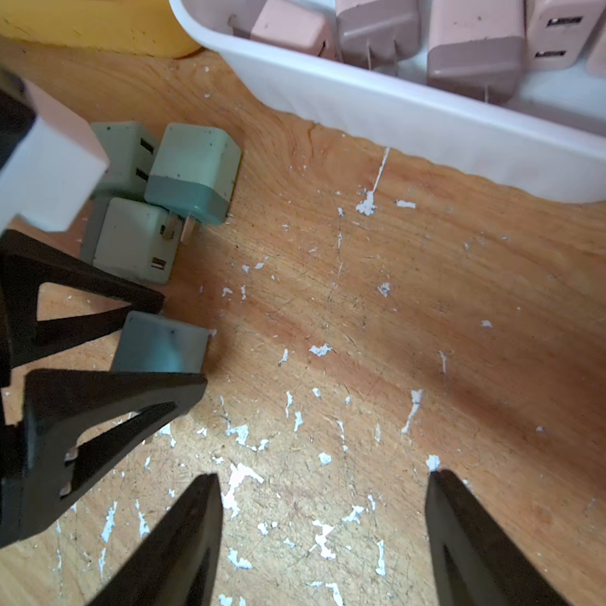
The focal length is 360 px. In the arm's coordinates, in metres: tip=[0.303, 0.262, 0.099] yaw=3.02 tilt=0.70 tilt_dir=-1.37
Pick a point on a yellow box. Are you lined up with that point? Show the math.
Yellow box: at (101, 11)
Going straight down, the gripper lands at: (368, 433)
Offset right in the image: about -0.141 m
Offset up in the image: about 0.211 m
Image right, in the arm's axes = (cos(yaw), sin(yaw)) = (cos(3.02), sin(3.02)) = (-0.993, 0.121)
Image up, in the arm's axes = (-sin(yaw), cos(yaw)) = (-0.121, -0.993)
Move = offset right * image right + offset up * image up = -0.141 * (-0.993, 0.121) + 0.211 * (-0.121, -0.993) = (0.114, -0.227) m
Target = tip + move = (0.303, 0.262) + (0.114, -0.227) = (0.417, 0.035) m
Length of the move = sqrt(0.114^2 + (-0.227)^2) = 0.254 m
Lined up (within 0.02 m)? 0.254 >= 0.02, so no
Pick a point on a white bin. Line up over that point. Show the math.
White bin: at (584, 136)
Going straight down, the gripper lands at: (368, 433)
Offset right in the image: about 0.077 m
Offset up in the image: about 0.095 m
Image right, in the arm's axes = (cos(yaw), sin(yaw)) = (cos(3.02), sin(3.02)) = (-0.993, 0.121)
Image up, in the arm's axes = (-sin(yaw), cos(yaw)) = (-0.121, -0.993)
Move = offset right * image right + offset up * image up = 0.077 * (-0.993, 0.121) + 0.095 * (-0.121, -0.993) = (-0.088, -0.085) m
Target = tip + move = (0.303, 0.262) + (-0.088, -0.085) = (0.215, 0.177) m
Length of the move = sqrt((-0.088)^2 + (-0.085)^2) = 0.122 m
Lined up to begin with (within 0.02 m)? 0.122 >= 0.02, so no
